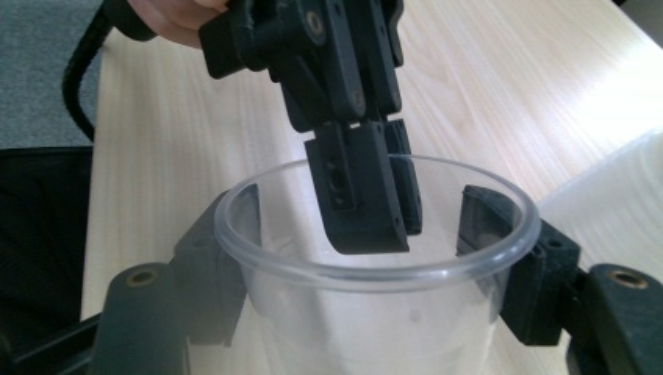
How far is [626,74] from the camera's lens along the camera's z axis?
1.189 feet

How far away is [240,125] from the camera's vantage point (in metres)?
0.22

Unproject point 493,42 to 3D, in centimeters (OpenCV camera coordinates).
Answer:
(16.2, -14.4, 33.7)

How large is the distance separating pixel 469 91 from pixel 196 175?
0.23 metres

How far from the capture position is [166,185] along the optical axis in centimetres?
18.5

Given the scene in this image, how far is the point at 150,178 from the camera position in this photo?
0.18 m

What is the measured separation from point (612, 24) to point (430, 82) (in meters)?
0.32

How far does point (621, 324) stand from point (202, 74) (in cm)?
24.5

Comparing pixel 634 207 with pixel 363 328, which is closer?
pixel 363 328

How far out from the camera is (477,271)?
0.212 ft

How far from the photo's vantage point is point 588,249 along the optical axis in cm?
15.5

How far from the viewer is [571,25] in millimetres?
393

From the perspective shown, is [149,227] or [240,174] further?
[240,174]

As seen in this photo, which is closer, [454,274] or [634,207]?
[454,274]

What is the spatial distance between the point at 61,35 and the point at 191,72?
1.15 meters

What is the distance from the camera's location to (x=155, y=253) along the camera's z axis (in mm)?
165

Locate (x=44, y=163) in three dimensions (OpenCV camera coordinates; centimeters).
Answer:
(-26.3, -2.2, 31.0)

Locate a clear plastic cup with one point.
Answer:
[376, 328]
